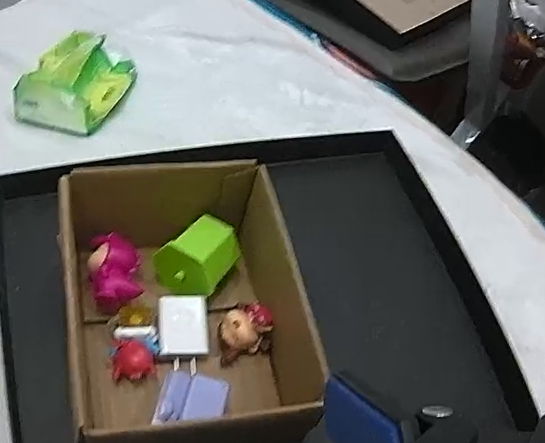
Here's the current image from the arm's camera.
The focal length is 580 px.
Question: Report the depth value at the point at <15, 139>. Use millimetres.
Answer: 543 millimetres

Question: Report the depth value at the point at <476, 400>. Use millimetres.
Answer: 452 millimetres

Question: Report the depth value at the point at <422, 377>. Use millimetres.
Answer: 456 millimetres

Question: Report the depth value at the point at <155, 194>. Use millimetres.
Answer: 425 millimetres

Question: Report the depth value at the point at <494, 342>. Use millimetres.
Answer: 473 millimetres

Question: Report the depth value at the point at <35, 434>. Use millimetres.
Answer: 355 millimetres

